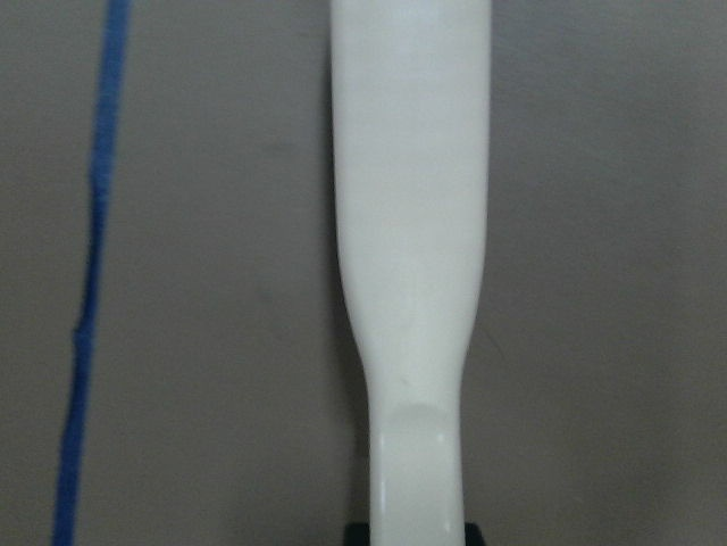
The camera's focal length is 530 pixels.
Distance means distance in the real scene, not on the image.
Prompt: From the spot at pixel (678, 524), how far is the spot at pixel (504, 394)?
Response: 7.9 centimeters

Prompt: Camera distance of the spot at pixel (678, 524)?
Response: 19.2 centimeters

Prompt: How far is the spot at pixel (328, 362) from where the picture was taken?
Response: 20.3 centimeters

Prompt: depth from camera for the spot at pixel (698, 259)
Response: 18.3 centimeters

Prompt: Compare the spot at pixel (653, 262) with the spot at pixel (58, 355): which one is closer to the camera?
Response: the spot at pixel (653, 262)

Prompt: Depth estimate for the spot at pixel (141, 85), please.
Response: 20.2 centimeters

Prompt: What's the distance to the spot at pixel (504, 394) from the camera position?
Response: 19.6 centimeters

